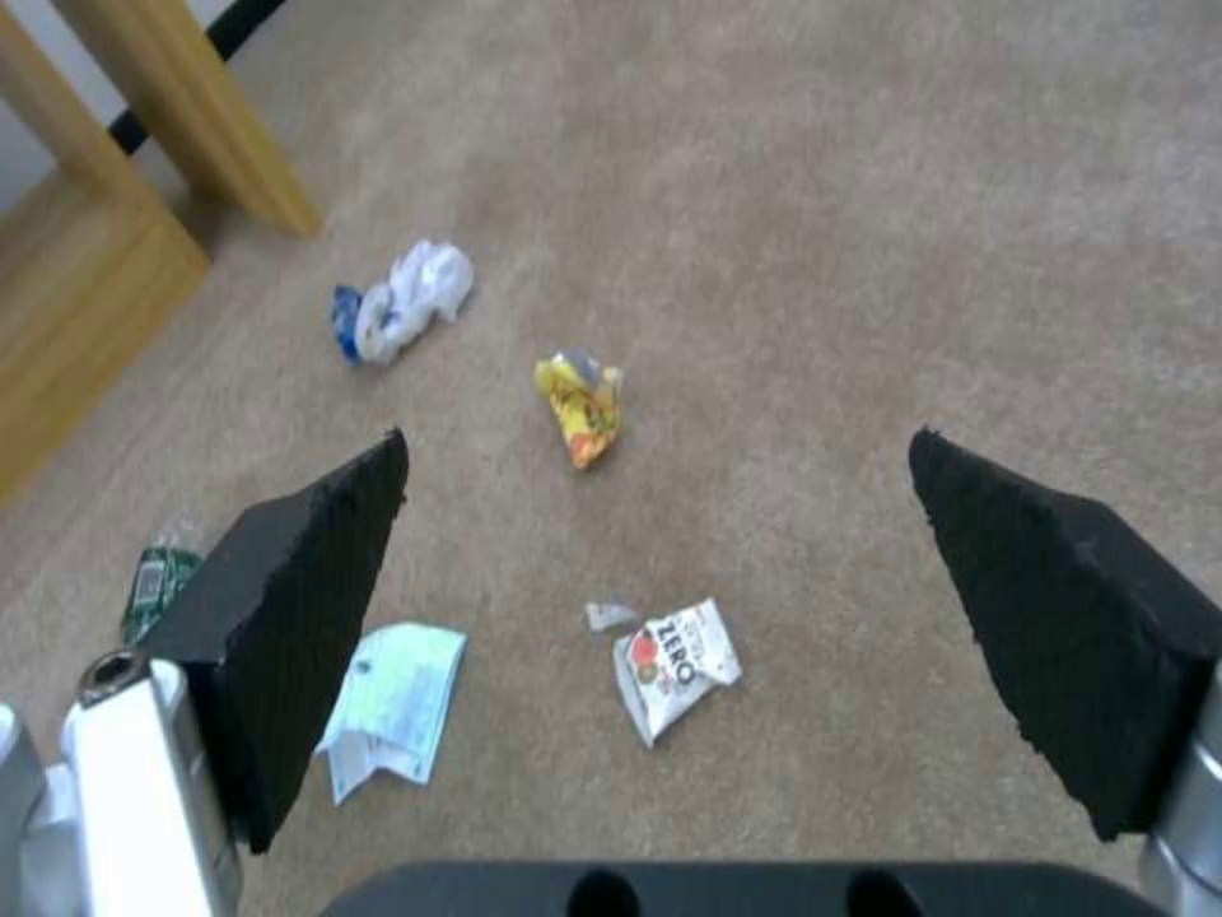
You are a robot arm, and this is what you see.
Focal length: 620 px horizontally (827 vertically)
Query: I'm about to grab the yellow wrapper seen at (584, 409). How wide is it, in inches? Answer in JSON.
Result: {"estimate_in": 2.4}
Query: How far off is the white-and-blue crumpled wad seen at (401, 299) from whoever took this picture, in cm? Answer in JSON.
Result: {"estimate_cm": 62.6}
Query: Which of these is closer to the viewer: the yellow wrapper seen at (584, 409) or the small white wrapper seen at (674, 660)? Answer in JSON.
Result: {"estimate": "small white wrapper"}
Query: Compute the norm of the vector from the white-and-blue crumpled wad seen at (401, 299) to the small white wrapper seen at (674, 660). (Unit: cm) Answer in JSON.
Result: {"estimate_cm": 40.2}
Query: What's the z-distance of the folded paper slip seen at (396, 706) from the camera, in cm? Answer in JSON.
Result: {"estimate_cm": 44.8}
